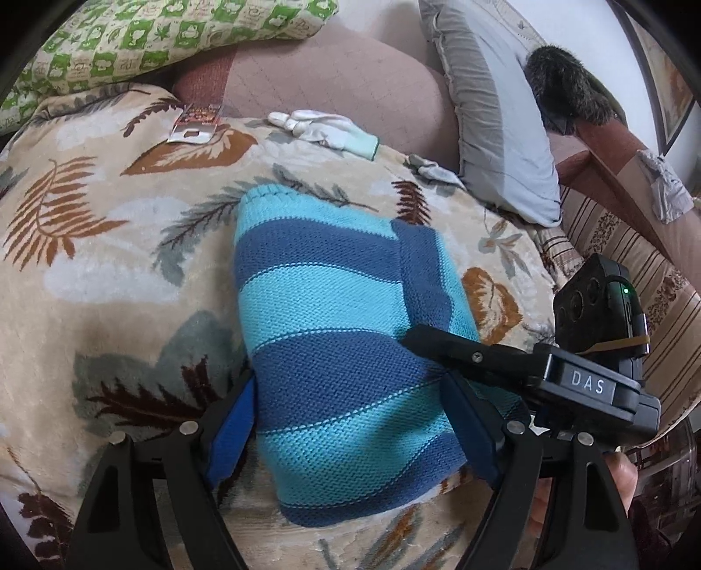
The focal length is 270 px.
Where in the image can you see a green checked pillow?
(153, 39)

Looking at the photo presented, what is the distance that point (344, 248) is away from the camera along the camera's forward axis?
154 mm

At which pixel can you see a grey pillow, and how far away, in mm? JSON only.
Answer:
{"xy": [490, 131], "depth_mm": 349}

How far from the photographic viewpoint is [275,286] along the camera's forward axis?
12.7 centimetres

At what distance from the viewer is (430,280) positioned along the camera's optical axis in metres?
0.173

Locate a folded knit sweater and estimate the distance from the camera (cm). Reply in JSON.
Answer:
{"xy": [332, 307], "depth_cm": 13.2}

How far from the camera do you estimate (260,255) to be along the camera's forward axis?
134 millimetres

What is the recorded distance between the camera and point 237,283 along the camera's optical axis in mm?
135

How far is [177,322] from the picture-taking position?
5.61 inches

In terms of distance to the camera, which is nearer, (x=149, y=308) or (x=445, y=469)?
(x=445, y=469)

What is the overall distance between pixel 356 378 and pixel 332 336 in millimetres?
22

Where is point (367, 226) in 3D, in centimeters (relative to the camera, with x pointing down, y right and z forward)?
(-5.1, 1.2, 17.4)

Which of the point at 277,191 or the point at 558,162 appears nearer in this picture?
the point at 277,191

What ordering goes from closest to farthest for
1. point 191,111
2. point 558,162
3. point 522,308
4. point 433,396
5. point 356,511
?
1. point 356,511
2. point 433,396
3. point 191,111
4. point 522,308
5. point 558,162

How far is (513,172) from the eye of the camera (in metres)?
0.369

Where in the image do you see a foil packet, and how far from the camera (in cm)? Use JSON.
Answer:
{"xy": [197, 125], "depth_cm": 24.0}

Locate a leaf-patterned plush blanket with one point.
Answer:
(109, 262)

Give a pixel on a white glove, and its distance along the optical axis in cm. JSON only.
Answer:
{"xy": [324, 127], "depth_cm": 34.7}

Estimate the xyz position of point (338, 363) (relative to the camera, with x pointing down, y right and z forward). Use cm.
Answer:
(2.7, -0.5, 11.7)

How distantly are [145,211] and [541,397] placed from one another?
11.37 inches

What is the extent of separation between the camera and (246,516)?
0.099 meters

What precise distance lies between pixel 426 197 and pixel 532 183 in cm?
25.7
